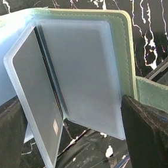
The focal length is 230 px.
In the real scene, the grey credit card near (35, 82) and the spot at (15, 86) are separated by 2.3 cm, point to point.
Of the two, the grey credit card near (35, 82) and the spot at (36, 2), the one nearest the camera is the grey credit card near (35, 82).
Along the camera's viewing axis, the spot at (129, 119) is 13.0 cm out.
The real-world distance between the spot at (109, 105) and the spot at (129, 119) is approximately 3.1 cm.
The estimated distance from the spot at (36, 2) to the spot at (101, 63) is 7.8 cm.
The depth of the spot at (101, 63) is 14.3 cm.
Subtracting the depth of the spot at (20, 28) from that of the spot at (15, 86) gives -3.7 cm.
